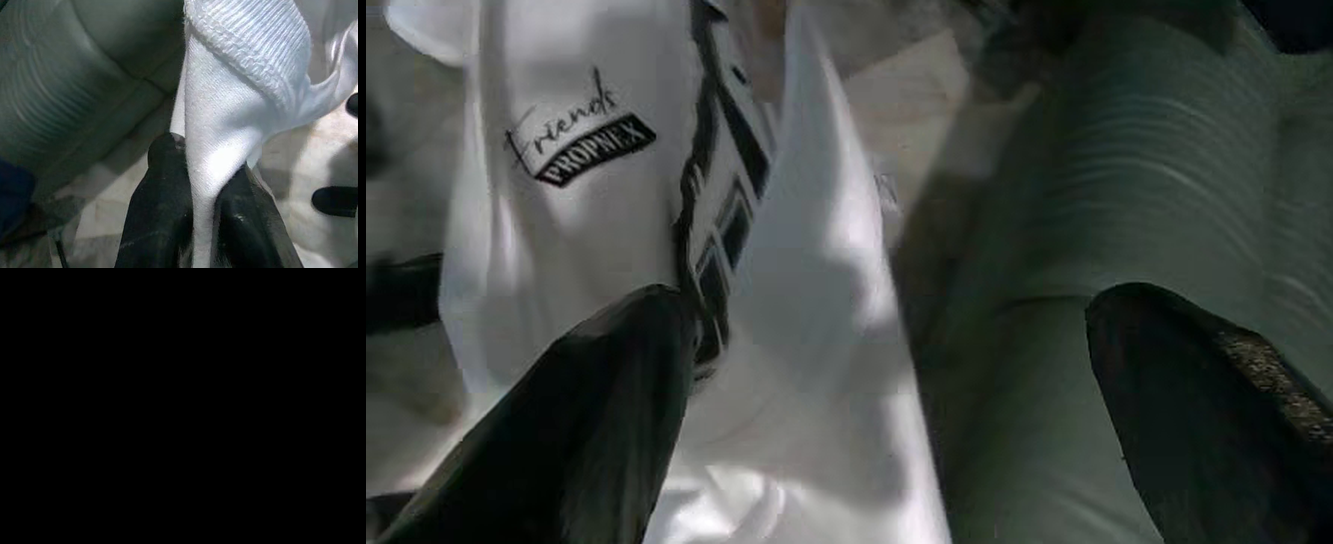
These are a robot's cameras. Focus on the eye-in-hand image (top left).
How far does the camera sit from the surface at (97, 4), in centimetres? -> 49.3
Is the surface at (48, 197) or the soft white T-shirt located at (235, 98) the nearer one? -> soft white T-shirt located at (235, 98)
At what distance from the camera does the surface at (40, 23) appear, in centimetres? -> 59.1
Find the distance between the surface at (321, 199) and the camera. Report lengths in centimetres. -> 60.3
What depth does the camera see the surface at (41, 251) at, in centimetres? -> 94.0
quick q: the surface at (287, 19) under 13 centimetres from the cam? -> yes
